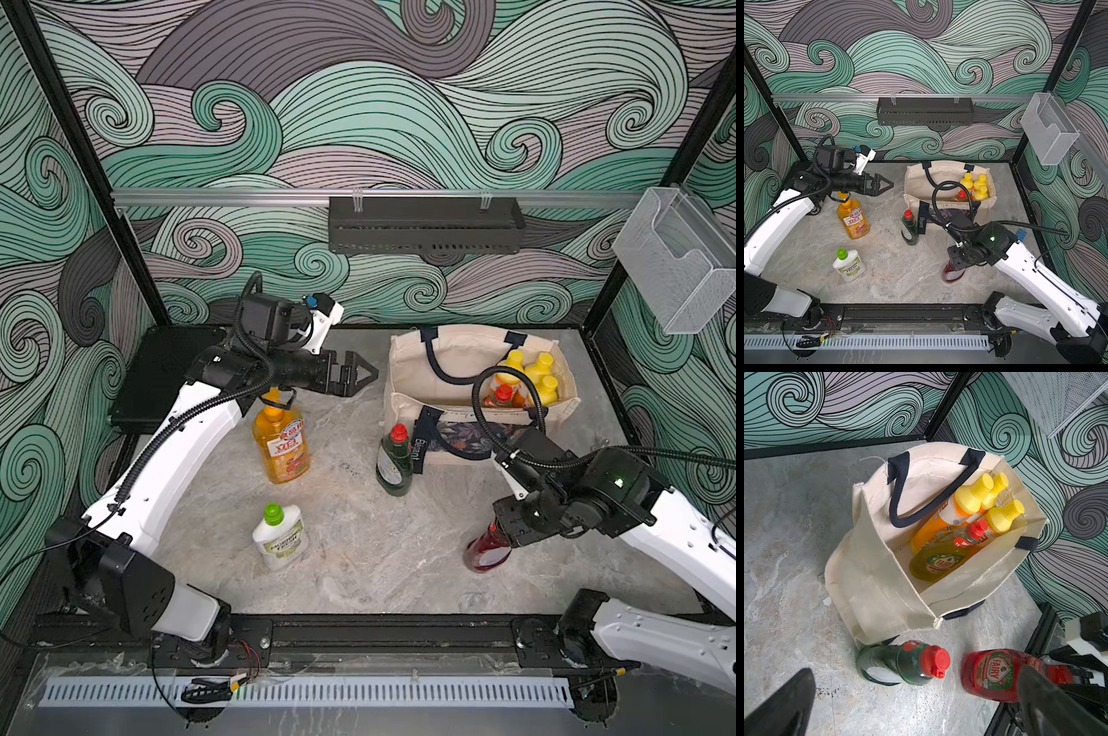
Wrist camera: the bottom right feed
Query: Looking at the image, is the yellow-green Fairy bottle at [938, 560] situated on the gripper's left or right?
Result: Right.
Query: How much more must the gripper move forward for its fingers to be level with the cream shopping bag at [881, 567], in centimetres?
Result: 12.0 cm.
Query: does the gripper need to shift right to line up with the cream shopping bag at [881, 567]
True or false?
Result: False.
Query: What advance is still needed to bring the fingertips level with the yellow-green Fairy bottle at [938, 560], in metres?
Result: 0.323 m.
